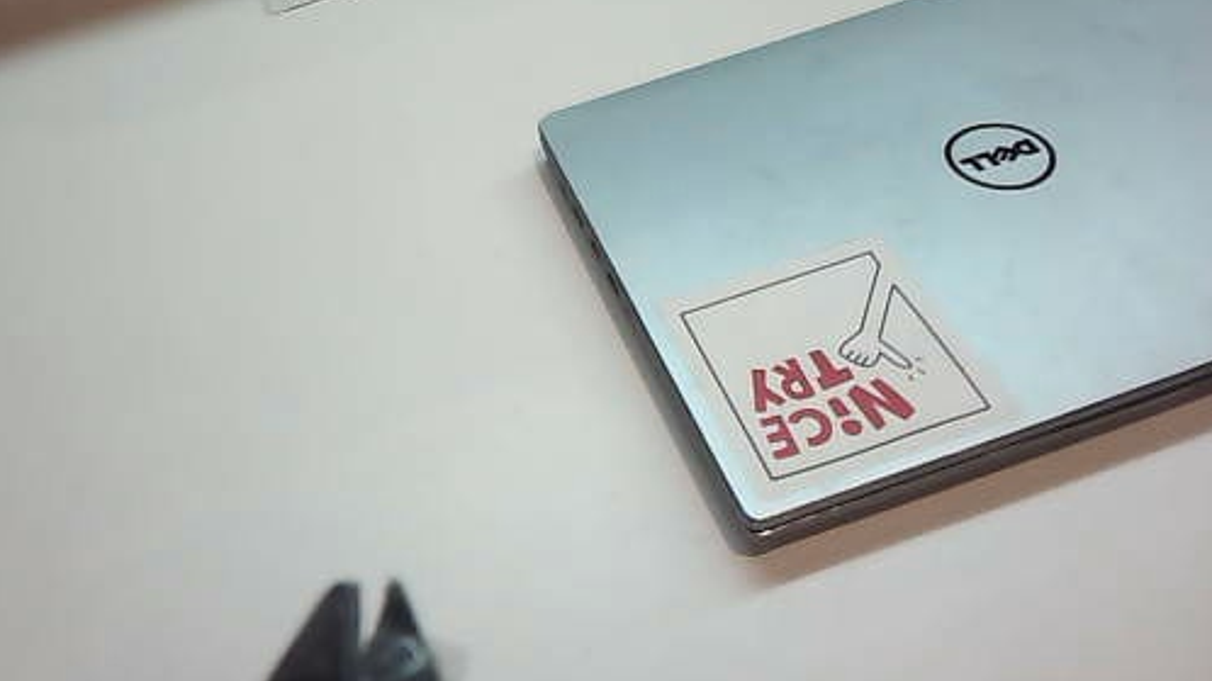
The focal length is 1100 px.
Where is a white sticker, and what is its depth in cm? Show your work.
Position in the image: (831, 363)
Edges: (727, 410), (928, 310)
Apparent span = sqrt((928 - 727)^2 + (410 - 310)^2) = 225 px
Real span: about 8.2 cm
Distance from the camera = focal length * real span / apparent span = 1100 * 8.2 / 225 = 40.1 cm
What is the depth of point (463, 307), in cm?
46.3
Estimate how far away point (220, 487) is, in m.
0.42
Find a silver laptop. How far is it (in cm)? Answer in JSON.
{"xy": [911, 241], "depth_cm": 41.9}
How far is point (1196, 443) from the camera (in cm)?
36.1
